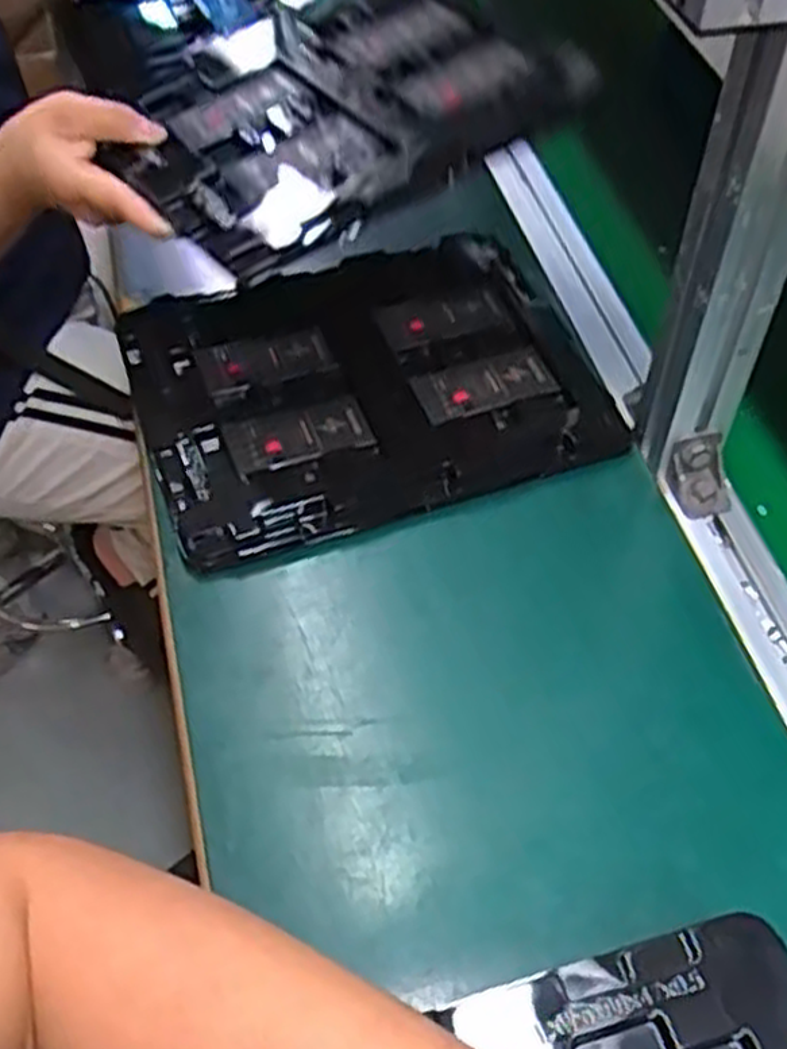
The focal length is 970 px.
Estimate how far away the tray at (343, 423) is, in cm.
62.1
